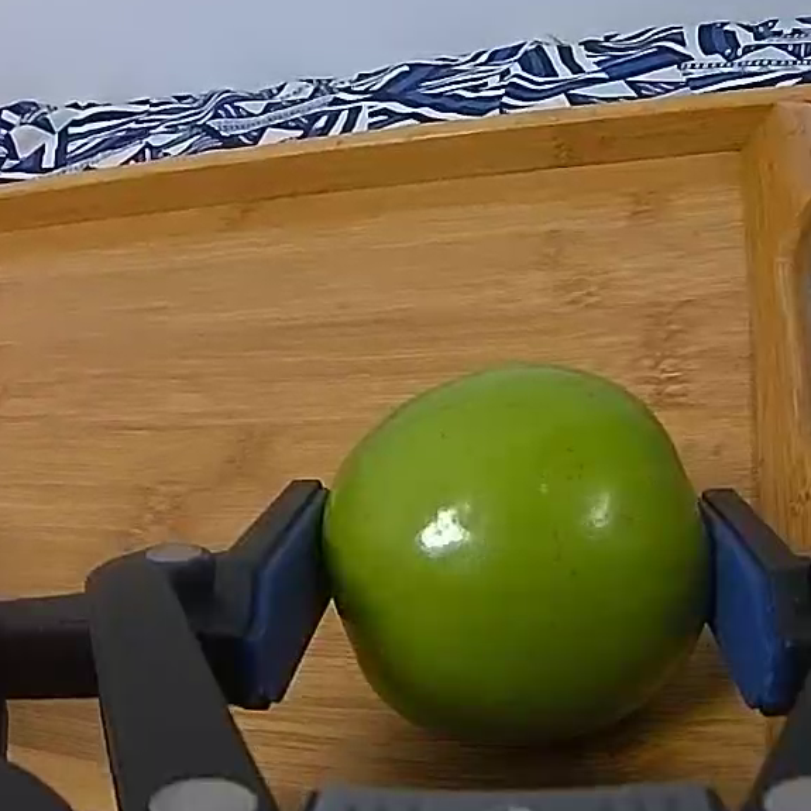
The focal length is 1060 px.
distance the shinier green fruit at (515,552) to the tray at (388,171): 9.9 inches
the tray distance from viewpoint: 13.9 inches
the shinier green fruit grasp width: 1.8 inches
